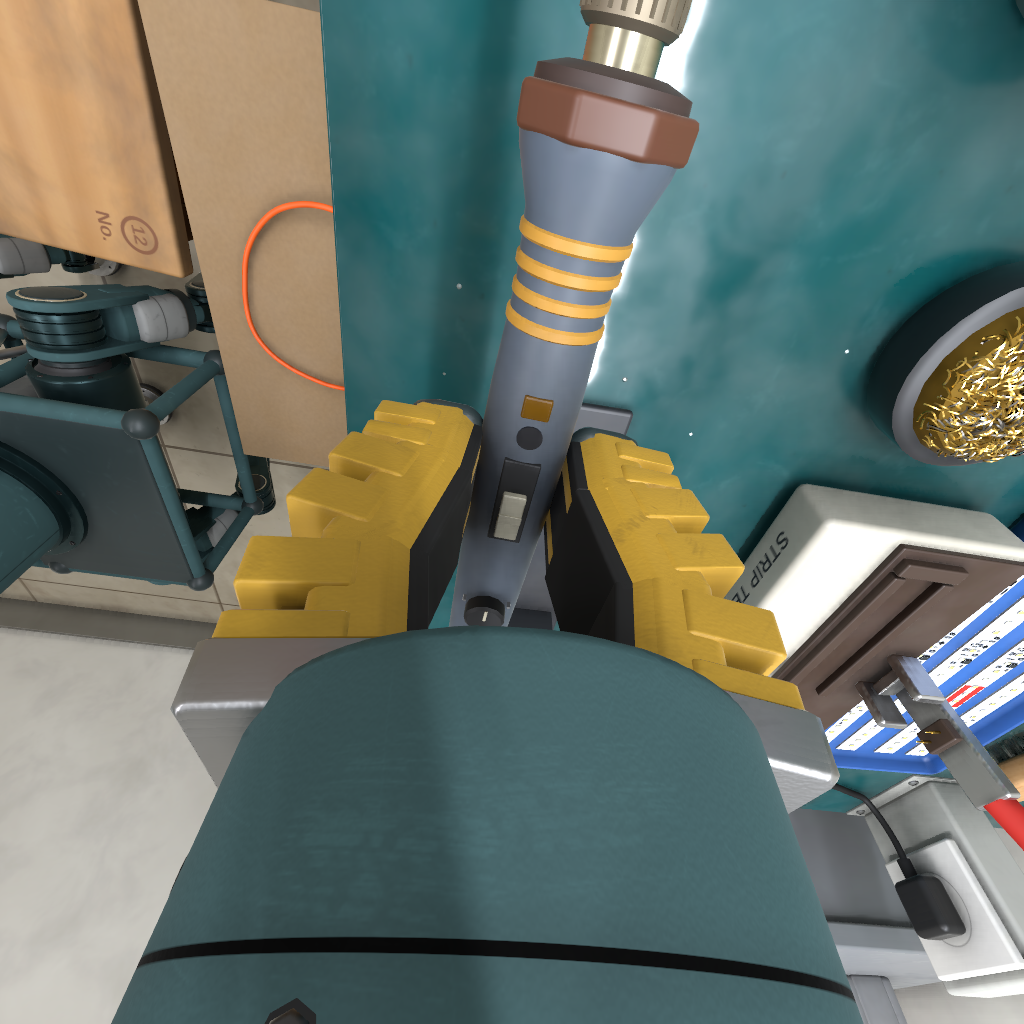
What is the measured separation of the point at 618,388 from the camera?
209 millimetres

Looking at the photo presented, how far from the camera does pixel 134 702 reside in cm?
137.1

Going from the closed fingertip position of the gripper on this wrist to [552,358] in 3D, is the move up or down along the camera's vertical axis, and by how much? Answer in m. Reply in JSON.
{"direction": "up", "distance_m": 0.025}

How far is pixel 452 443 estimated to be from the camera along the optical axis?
0.329 ft

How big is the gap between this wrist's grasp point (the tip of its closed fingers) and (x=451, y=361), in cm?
10.8

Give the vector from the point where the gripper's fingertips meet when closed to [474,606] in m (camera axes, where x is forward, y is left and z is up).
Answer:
(0.018, 0.011, -0.032)

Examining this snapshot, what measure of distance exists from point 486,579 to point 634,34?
0.366ft

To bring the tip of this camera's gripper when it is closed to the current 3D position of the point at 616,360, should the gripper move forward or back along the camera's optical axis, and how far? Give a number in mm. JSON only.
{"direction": "forward", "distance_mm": 83}

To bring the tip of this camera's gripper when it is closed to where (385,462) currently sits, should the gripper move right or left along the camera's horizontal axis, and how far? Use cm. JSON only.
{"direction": "left", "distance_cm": 2.5}

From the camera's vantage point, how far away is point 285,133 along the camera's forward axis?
1.367ft

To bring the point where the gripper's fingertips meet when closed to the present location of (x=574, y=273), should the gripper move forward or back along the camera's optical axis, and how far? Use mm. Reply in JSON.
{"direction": "back", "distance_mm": 37}

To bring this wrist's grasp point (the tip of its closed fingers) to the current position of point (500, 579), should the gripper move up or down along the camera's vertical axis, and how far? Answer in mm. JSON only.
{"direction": "down", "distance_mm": 24}

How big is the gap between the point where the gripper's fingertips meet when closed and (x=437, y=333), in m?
0.11

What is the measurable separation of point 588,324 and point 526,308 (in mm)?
12

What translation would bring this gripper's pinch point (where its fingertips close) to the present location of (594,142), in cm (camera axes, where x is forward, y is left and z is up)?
(-5.2, -1.1, 4.7)

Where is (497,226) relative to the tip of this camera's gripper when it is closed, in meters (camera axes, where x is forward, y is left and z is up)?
(0.052, 0.006, 0.098)

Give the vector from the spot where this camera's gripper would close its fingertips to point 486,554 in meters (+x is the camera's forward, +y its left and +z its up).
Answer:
(0.009, 0.008, -0.016)

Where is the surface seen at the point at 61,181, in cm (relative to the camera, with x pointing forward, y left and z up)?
(46.1, 43.8, 32.1)

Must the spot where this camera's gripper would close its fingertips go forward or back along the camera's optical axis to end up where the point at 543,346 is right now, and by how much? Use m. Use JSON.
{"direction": "back", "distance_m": 0.029}
